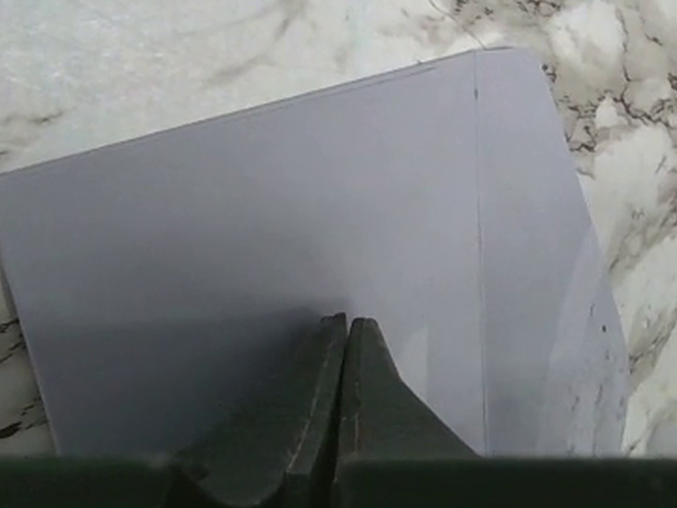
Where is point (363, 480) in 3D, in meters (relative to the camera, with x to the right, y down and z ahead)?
(0.001, 0.010, 0.034)

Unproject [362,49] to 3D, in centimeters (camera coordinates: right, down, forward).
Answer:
(0.5, -4.0, 14.3)

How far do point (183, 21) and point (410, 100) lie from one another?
0.187ft

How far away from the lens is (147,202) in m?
0.117

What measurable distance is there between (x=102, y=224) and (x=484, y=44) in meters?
0.101

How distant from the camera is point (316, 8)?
0.133 m

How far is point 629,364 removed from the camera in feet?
0.923

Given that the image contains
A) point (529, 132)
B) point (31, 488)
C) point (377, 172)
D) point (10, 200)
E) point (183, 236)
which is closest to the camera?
point (31, 488)

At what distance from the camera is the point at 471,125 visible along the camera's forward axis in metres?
0.173

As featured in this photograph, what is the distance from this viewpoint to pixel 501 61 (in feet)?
0.579

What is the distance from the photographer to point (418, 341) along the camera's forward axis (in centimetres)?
17.7

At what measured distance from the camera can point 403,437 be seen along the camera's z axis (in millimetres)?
86

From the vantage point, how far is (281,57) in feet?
0.425

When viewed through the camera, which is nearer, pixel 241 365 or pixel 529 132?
pixel 241 365

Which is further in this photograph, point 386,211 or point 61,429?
point 386,211

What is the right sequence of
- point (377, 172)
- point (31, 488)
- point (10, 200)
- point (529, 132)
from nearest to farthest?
point (31, 488)
point (10, 200)
point (377, 172)
point (529, 132)

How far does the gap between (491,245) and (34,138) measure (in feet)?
0.396

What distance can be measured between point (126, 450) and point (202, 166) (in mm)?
49

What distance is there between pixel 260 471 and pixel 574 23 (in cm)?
16.5

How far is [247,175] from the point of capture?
0.130m

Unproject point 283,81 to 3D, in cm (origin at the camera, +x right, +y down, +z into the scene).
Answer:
(-1.0, -3.1, 13.1)

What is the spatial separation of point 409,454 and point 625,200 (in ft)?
0.631

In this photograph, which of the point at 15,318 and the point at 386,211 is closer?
the point at 15,318
